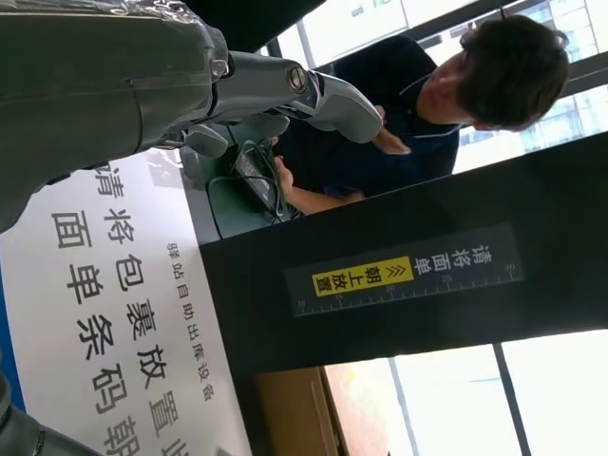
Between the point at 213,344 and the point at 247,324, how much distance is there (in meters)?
0.040

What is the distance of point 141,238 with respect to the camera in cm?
35.4

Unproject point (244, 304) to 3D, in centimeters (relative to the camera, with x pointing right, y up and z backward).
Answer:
(-6.1, -7.8, -41.8)

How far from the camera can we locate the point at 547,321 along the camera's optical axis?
333 mm

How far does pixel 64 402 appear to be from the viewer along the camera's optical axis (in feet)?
0.801

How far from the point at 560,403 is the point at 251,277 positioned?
9.518 feet

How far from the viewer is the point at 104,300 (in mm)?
297

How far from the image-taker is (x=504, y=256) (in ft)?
1.106

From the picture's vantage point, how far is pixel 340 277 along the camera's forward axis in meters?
0.383

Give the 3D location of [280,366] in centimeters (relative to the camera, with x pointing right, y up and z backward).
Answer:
(-2.4, -13.8, -41.0)

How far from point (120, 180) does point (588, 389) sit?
3025mm

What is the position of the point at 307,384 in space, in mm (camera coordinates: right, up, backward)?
(3, -172, -454)

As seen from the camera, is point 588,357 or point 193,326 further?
point 588,357

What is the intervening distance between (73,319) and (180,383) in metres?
0.124

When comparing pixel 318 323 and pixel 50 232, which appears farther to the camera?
pixel 318 323

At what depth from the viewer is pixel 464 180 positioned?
0.343 metres

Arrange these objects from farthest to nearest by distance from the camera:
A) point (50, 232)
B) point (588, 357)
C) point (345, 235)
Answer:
point (588, 357)
point (345, 235)
point (50, 232)

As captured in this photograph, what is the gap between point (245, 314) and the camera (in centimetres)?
41.9

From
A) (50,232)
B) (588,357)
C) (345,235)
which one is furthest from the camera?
(588,357)

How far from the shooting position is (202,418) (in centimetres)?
36.9

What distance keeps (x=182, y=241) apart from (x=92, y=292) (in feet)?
0.429

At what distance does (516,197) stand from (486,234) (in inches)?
1.41

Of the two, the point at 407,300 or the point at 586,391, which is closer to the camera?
the point at 407,300
